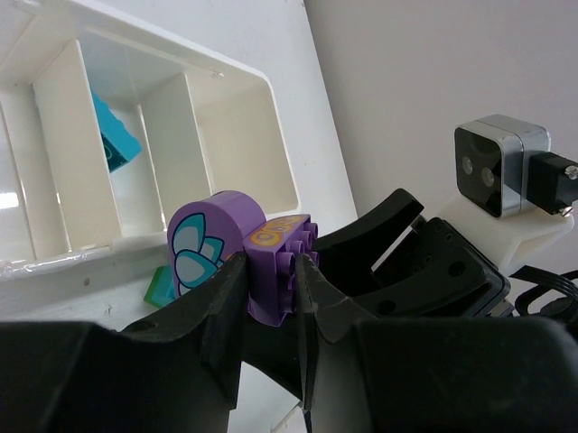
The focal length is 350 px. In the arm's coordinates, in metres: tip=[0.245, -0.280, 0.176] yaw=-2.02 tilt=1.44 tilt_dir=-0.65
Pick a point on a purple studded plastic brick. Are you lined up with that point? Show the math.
Purple studded plastic brick: pixel (280, 253)
Where the gripper would land if it went straight down: (277, 259)
Gap right in the picture ≈ -0.008 m
Gap up in the picture ≈ 0.000 m
Picture right, in the arm's axes = (cos(yaw), sin(yaw)) = (cos(-2.02), sin(-2.02)) = (-0.434, -0.901)
Picture up, in the arm's axes = (-sin(yaw), cos(yaw)) = (0.901, -0.434)
Move = gap right × picture right + gap up × picture up = -0.008 × (-0.434, -0.901) + 0.000 × (0.901, -0.434) = (0.003, 0.007) m
New position = tip + move = (0.245, -0.280) + (0.003, 0.007) = (0.248, -0.273) m
Distance to move = √(0.003² + 0.007²) = 0.008 m
Lined up (within 0.02 m)? 0.008 < 0.02, so yes
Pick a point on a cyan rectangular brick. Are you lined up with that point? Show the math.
Cyan rectangular brick: pixel (115, 140)
Where the gripper would land if it went straight down: (277, 259)
Gap right in the picture ≈ -0.019 m
Gap up in the picture ≈ 0.113 m
Picture right, in the arm's axes = (cos(yaw), sin(yaw)) = (cos(-2.02), sin(-2.02)) = (-0.434, -0.901)
Picture up, in the arm's axes = (-sin(yaw), cos(yaw)) = (0.901, -0.434)
Move = gap right × picture right + gap up × picture up = -0.019 × (-0.434, -0.901) + 0.113 × (0.901, -0.434) = (0.110, -0.032) m
New position = tip + move = (0.245, -0.280) + (0.110, -0.032) = (0.355, -0.312) m
Distance to move = √(0.110² + (-0.032)²) = 0.115 m
Lined up (within 0.02 m)? 0.115 ≥ 0.02, so no
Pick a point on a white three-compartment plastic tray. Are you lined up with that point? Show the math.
White three-compartment plastic tray: pixel (244, 135)
Where the gripper would land if it went straight down: (277, 259)
Gap right in the picture ≈ 0.097 m (as if seen from straight overhead; perspective puts the point's pixel left of the landing spot)
Gap up in the picture ≈ 0.184 m
Picture right, in the arm's axes = (cos(yaw), sin(yaw)) = (cos(-2.02), sin(-2.02)) = (-0.434, -0.901)
Picture up, in the arm's axes = (-sin(yaw), cos(yaw)) = (0.901, -0.434)
Move = gap right × picture right + gap up × picture up = 0.097 × (-0.434, -0.901) + 0.184 × (0.901, -0.434) = (0.124, -0.167) m
New position = tip + move = (0.245, -0.280) + (0.124, -0.167) = (0.369, -0.447) m
Distance to move = √(0.124² + (-0.167)²) = 0.208 m
Lined up (within 0.02 m)? 0.208 ≥ 0.02, so no
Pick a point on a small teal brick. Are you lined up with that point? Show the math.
Small teal brick: pixel (161, 287)
Where the gripper would land if it went straight down: (277, 259)
Gap right in the picture ≈ 0.056 m (as if seen from straight overhead; perspective puts the point's pixel left of the landing spot)
Gap up in the picture ≈ 0.025 m (as if seen from straight overhead; perspective puts the point's pixel below the landing spot)
Picture right, in the arm's axes = (cos(yaw), sin(yaw)) = (cos(-2.02), sin(-2.02)) = (-0.434, -0.901)
Picture up, in the arm's axes = (-sin(yaw), cos(yaw)) = (0.901, -0.434)
Move = gap right × picture right + gap up × picture up = 0.056 × (-0.434, -0.901) + 0.025 × (0.901, -0.434) = (-0.002, -0.061) m
New position = tip + move = (0.245, -0.280) + (-0.002, -0.061) = (0.243, -0.341) m
Distance to move = √((-0.002)² + (-0.061)²) = 0.061 m
Lined up (within 0.02 m)? 0.061 ≥ 0.02, so no
